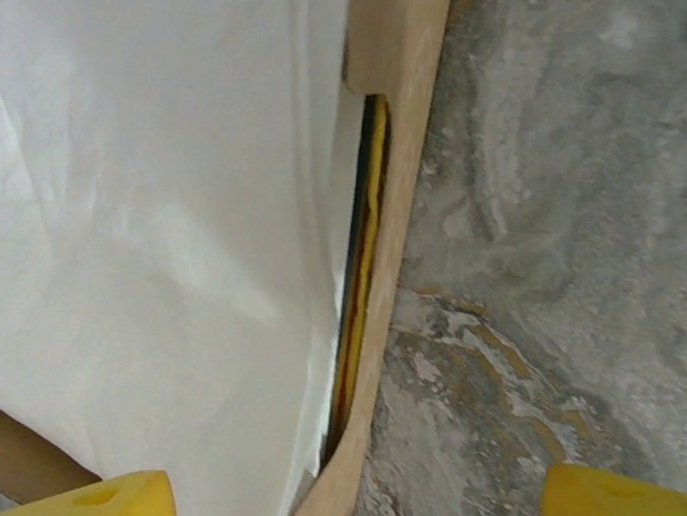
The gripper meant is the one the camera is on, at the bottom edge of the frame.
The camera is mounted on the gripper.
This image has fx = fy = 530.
> fingers to the white sheet @ <132, 214> how far
Answer in cm.
7.4
